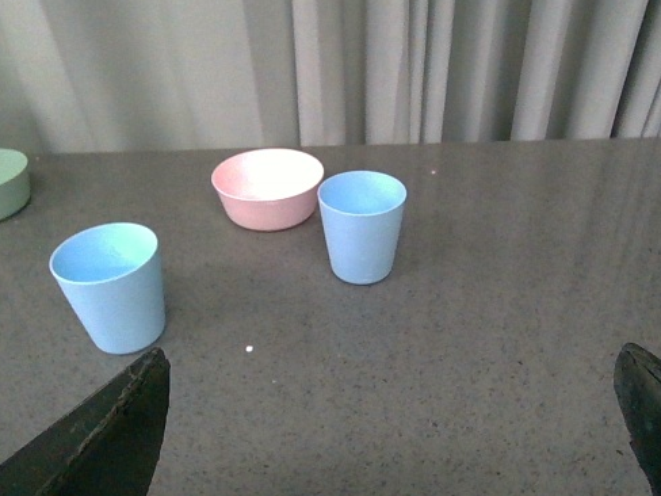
* **the cup at x=115, y=320 overall length:** 10.1 centimetres
* **the cup at x=115, y=320 span across:** 7.1 centimetres
* **depth at the cup at x=115, y=320:** 39.8 centimetres
